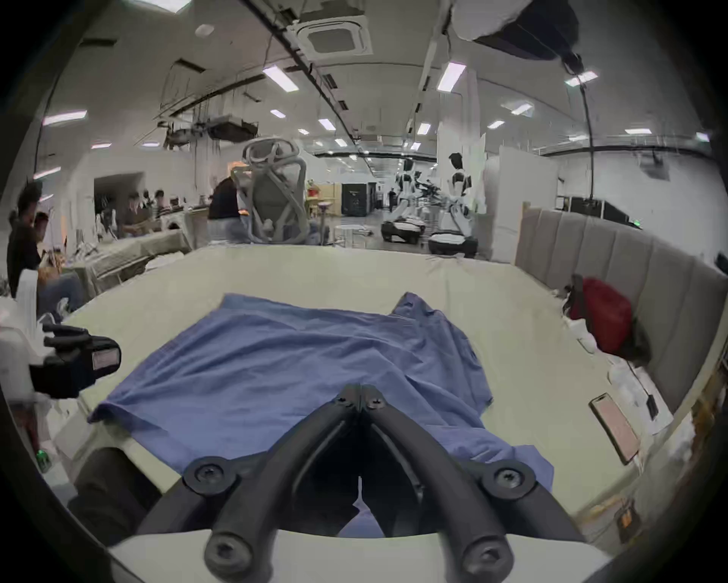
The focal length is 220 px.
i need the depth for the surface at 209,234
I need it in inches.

58.9 inches

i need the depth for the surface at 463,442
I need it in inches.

7.7 inches

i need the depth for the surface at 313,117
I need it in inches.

216.7 inches

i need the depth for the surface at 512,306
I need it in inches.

22.4 inches

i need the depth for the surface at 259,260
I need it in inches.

34.9 inches

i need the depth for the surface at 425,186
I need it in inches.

104.9 inches

